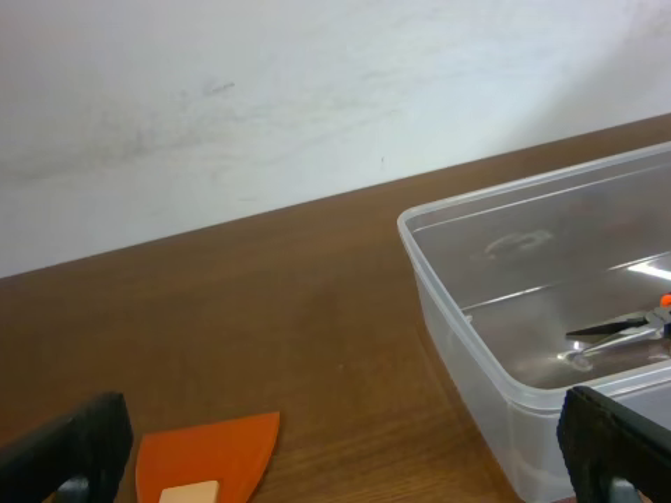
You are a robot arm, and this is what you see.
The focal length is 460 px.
> Which way should the wrist shift in the image, left or right, to go from hovering above the orange scraper at pixel (221,452) to hovering above the pliers at pixel (646,326)?
Right
> Name the side of the pliers at pixel (646,326) where the orange scraper at pixel (221,452) is, left or right.
Left
> Sliding a ruler held flat across the picture from its top edge downward, which of the pliers at pixel (646,326) or the orange scraper at pixel (221,452) does the ruler reach first?
The pliers
